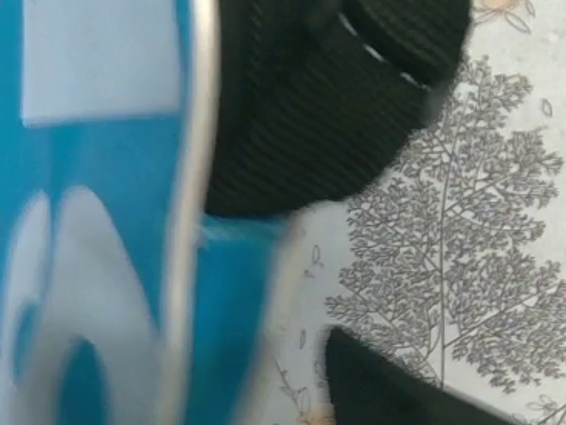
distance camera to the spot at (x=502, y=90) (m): 0.24
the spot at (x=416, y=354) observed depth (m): 0.27
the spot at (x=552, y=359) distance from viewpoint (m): 0.25
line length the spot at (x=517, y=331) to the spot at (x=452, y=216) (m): 0.05
